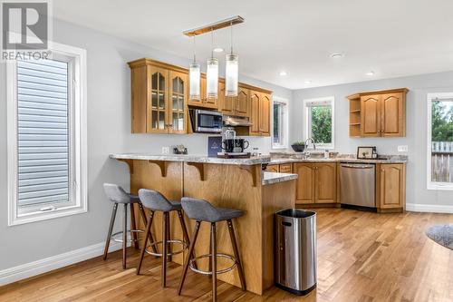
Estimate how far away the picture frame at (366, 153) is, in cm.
619.1
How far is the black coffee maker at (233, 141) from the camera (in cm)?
269.7
